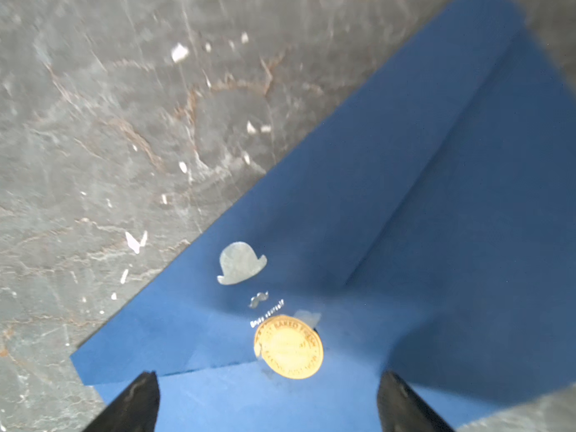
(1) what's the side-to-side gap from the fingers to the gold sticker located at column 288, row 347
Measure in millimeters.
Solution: 6mm to the right
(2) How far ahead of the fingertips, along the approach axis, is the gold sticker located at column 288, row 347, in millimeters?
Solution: 17mm
